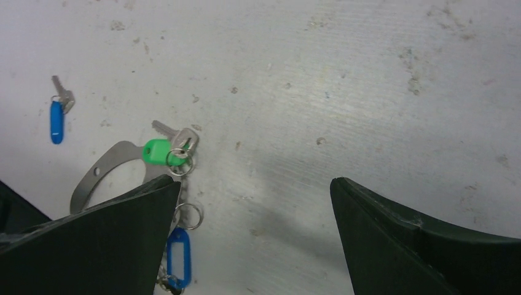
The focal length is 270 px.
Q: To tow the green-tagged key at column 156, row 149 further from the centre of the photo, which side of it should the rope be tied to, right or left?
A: Left.
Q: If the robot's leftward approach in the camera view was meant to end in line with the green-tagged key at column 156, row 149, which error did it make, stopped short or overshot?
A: Stopped short.
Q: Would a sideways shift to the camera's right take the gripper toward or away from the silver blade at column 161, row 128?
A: Away from.
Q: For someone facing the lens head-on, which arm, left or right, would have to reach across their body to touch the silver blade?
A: Left.
